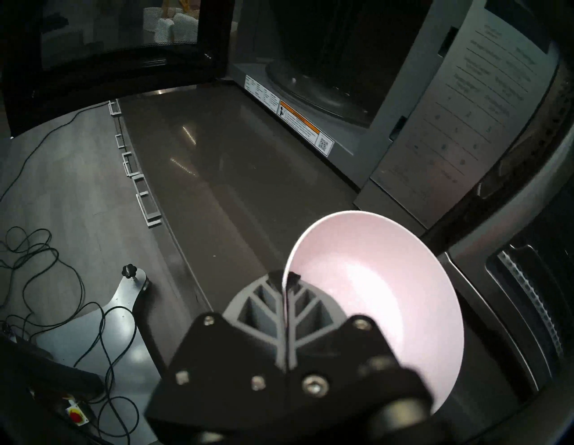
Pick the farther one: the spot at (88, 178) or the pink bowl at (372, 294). spot at (88, 178)
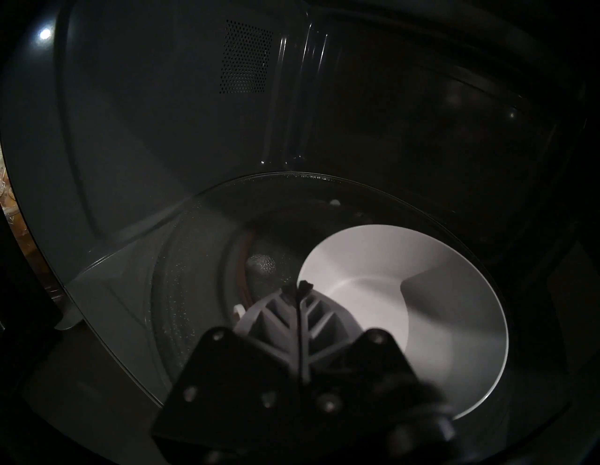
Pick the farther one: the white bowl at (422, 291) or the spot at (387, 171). spot at (387, 171)
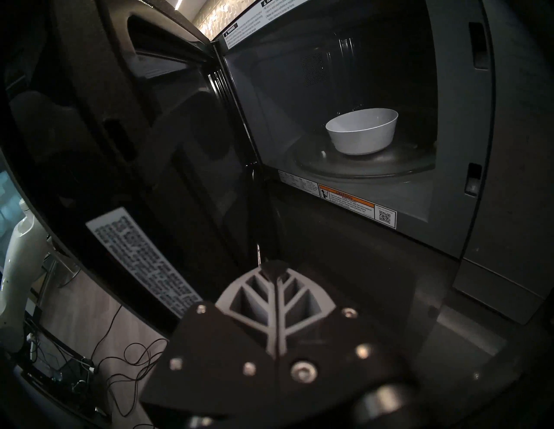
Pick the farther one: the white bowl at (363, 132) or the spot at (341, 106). spot at (341, 106)
